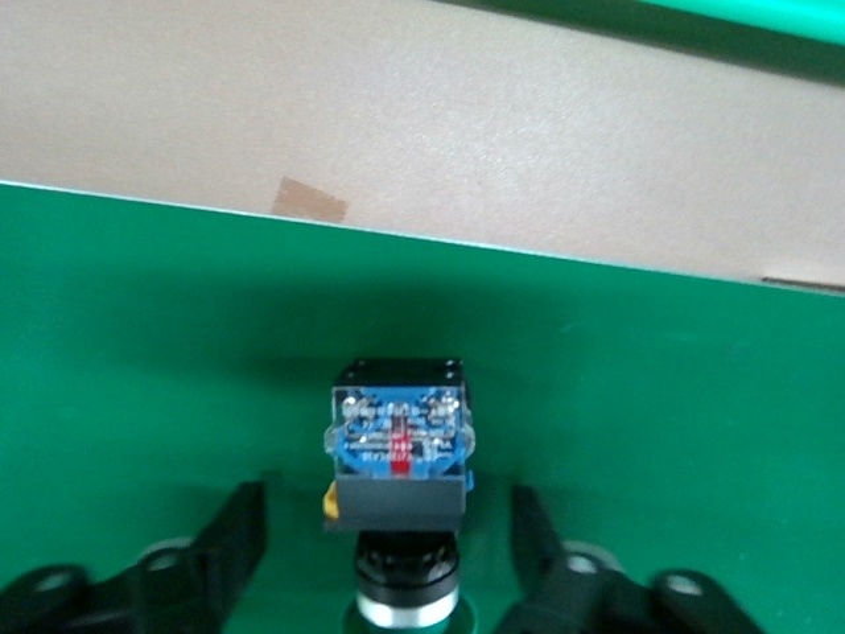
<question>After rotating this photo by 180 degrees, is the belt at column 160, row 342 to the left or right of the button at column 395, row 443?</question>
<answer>Right</answer>
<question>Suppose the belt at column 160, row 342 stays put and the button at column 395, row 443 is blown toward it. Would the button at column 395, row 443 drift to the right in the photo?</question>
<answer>No</answer>
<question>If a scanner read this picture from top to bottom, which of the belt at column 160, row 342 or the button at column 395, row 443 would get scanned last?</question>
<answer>The button</answer>
